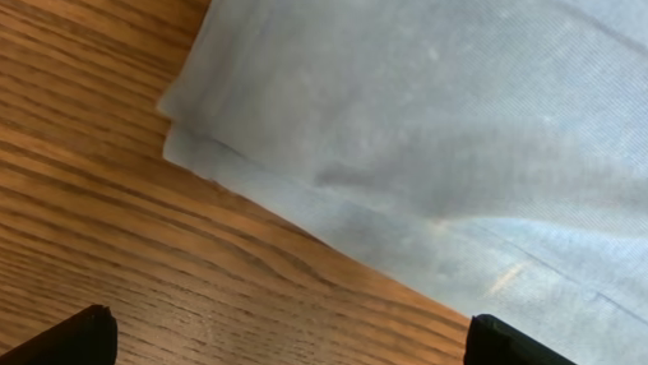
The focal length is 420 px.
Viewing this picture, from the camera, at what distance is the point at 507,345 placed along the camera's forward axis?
8.2 cm

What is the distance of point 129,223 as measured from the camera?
138 millimetres

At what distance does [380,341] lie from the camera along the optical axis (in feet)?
0.51

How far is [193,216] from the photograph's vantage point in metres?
0.14

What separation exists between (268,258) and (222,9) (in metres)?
0.08

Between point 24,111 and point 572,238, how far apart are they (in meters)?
0.19

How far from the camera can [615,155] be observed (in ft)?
0.48

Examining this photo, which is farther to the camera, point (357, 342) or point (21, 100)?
point (357, 342)

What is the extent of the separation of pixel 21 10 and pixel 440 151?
0.14 m

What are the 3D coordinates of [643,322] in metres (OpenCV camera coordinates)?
(0.117, 0.051, 0.160)

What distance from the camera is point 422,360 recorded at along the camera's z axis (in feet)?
0.51

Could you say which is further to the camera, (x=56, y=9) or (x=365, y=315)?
(x=365, y=315)

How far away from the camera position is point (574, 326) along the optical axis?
6.23 inches

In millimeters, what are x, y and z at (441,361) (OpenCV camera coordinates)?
(44, 67, 157)

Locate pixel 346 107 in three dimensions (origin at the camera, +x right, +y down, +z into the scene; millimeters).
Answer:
(7, -24, 137)

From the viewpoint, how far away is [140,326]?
146mm

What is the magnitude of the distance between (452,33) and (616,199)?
82 mm

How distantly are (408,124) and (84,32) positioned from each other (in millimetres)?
108

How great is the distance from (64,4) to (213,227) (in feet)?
0.28

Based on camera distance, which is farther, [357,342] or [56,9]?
[357,342]

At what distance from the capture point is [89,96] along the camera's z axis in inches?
5.10
